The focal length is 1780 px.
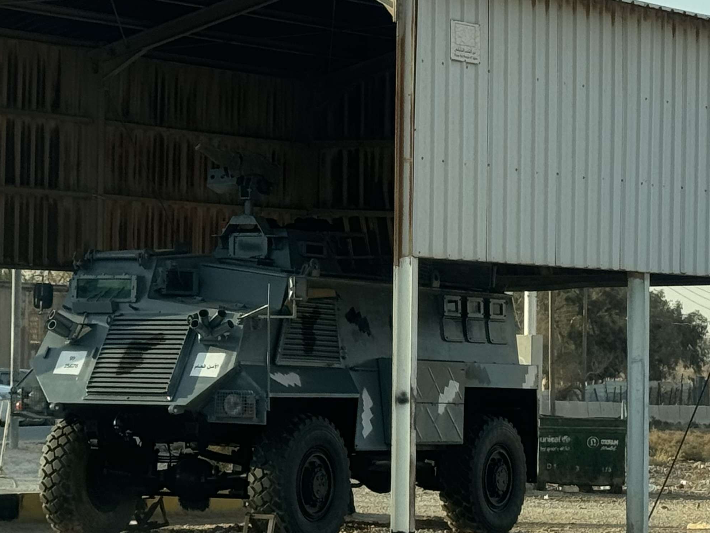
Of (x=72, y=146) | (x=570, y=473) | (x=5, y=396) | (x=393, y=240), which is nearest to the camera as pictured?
(x=393, y=240)

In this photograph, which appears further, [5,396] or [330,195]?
[5,396]

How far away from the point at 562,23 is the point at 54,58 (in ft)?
23.7

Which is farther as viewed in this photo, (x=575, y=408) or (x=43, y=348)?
(x=575, y=408)

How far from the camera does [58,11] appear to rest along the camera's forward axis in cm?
1855

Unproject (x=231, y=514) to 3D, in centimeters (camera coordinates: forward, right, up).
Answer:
(1904, -133, -266)

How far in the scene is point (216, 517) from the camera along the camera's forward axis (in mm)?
18500

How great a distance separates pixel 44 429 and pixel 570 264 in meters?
24.8

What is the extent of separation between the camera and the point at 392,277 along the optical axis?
15.6m

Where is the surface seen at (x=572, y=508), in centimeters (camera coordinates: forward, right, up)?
(2110, 255, -284)

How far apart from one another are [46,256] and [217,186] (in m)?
3.31

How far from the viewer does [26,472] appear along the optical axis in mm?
23916

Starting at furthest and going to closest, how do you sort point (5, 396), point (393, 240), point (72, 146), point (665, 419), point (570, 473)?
1. point (665, 419)
2. point (5, 396)
3. point (570, 473)
4. point (72, 146)
5. point (393, 240)

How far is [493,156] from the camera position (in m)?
14.0

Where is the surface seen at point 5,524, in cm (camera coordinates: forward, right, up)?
(1728, -342, -253)

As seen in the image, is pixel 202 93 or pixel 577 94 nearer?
pixel 577 94

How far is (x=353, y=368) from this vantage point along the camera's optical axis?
50.3 feet

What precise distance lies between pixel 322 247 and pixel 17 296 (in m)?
9.46

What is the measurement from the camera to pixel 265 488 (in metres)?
14.1

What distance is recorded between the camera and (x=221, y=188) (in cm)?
1722

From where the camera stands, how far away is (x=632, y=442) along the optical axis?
48.9 ft

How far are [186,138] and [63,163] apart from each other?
167 cm

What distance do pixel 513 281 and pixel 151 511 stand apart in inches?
210
